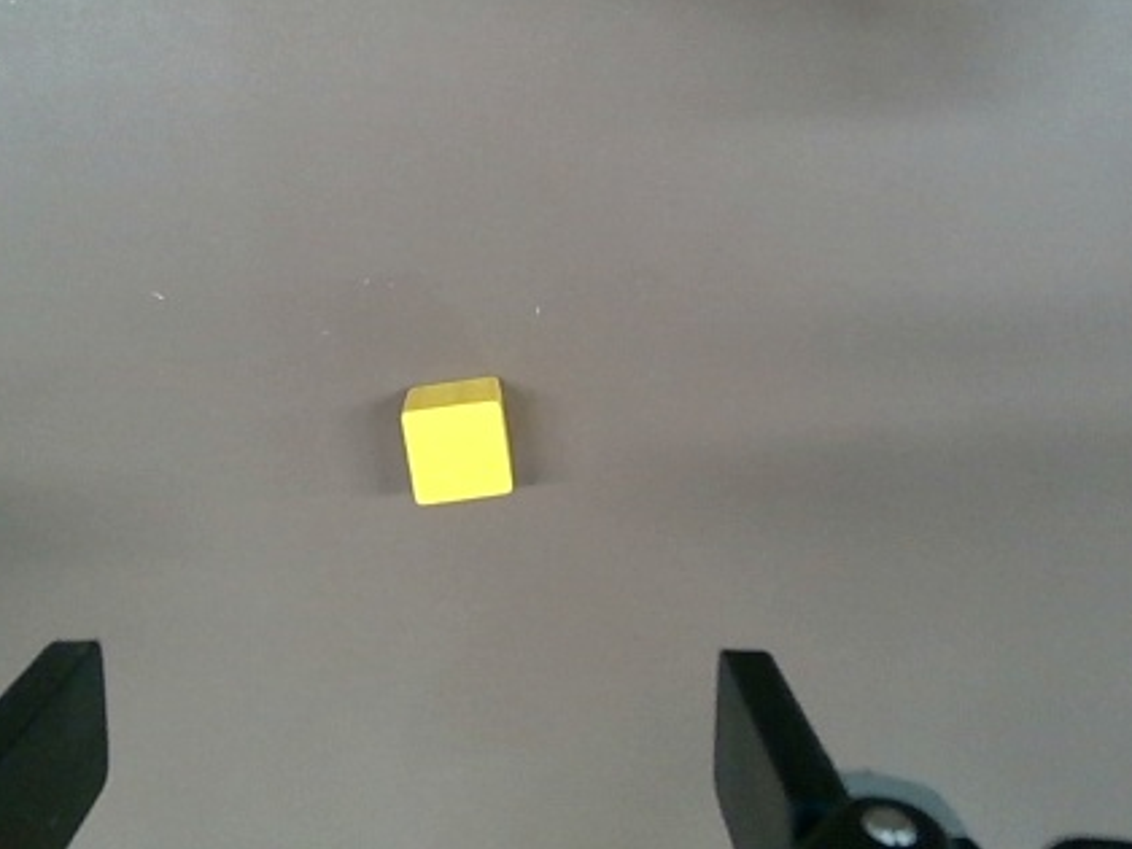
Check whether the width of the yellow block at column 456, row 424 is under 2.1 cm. no
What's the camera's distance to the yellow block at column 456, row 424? 0.511 m
